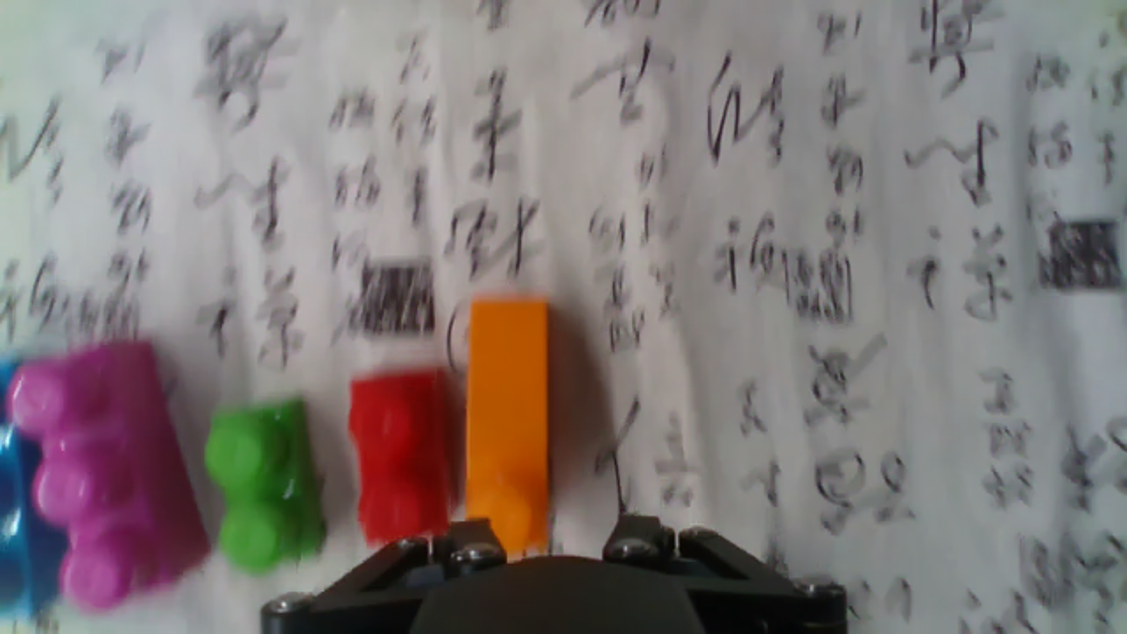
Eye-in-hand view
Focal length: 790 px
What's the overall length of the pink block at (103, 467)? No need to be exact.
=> About 0.09 meters.
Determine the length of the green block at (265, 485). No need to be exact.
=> About 0.06 meters.
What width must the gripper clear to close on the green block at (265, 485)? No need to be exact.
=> About 0.03 meters.
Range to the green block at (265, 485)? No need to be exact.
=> About 0.31 meters.
